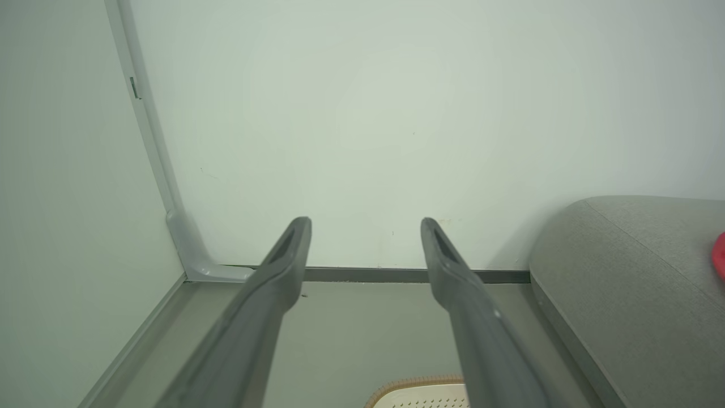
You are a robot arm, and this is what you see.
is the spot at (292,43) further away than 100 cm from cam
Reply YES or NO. NO
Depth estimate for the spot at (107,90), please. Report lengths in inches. ~17.1 in
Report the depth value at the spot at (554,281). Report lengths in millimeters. ~604 mm
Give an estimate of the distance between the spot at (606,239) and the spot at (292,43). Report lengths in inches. ~26.9 in
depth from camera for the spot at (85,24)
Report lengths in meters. ~0.382 m
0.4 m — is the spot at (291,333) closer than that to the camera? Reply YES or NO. NO
